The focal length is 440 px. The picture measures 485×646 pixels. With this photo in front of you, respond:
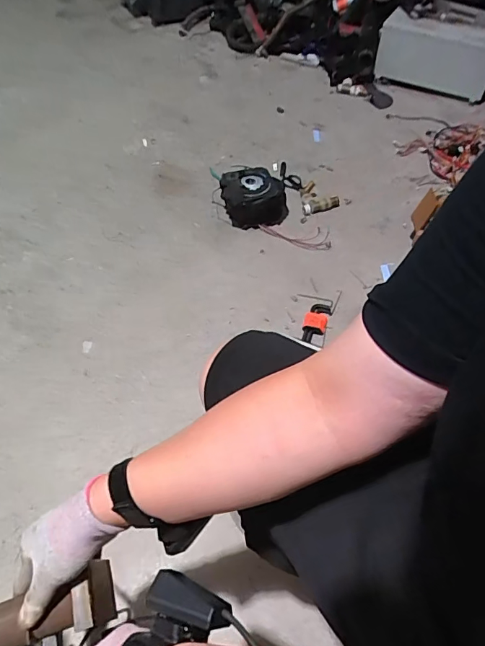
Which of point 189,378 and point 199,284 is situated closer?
point 189,378

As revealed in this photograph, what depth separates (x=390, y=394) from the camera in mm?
336

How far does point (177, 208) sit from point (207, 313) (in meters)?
0.405

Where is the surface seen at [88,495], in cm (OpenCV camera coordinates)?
(-14.6, 16.4, 42.0)

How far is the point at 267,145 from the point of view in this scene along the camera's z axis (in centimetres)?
153.3

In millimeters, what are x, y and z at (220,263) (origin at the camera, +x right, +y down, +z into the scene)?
(-61, -164, 1221)

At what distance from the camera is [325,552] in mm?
444

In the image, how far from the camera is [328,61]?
178.1 cm

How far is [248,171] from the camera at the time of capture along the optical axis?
1287 millimetres

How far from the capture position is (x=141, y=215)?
130.9 cm

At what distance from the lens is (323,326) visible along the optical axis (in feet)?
3.594

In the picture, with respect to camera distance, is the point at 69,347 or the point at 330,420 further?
the point at 69,347

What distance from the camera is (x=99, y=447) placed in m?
0.920

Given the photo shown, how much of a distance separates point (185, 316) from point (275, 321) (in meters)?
0.228

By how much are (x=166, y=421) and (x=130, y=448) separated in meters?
0.091

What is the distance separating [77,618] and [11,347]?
0.792m

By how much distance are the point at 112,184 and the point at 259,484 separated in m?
1.232

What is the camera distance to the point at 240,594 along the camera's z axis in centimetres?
76.2

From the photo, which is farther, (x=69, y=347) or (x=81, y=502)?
(x=69, y=347)

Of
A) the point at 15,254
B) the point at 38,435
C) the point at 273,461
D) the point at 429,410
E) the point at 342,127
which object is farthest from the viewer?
the point at 342,127

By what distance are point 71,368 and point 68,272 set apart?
0.981 ft

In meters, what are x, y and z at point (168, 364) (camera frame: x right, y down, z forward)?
(-0.175, 0.098, 1.046)

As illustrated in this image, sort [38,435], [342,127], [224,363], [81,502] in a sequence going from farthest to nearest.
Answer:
[342,127] → [38,435] → [224,363] → [81,502]
